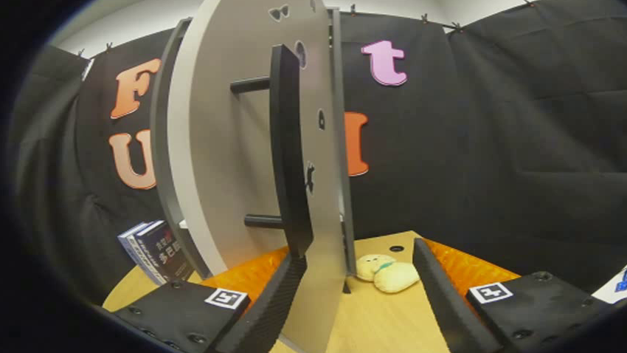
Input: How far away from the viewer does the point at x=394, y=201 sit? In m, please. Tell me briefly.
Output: About 1.037 m from the camera.
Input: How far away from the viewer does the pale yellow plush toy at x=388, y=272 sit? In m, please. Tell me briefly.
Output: About 0.634 m from the camera.
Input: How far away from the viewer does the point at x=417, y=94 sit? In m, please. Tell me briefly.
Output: About 0.949 m from the camera.
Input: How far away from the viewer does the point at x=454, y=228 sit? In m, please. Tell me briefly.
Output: About 1.048 m from the camera.
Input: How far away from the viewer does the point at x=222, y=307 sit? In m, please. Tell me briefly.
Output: About 0.074 m from the camera.
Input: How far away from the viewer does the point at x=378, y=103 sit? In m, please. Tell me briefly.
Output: About 0.962 m from the camera.
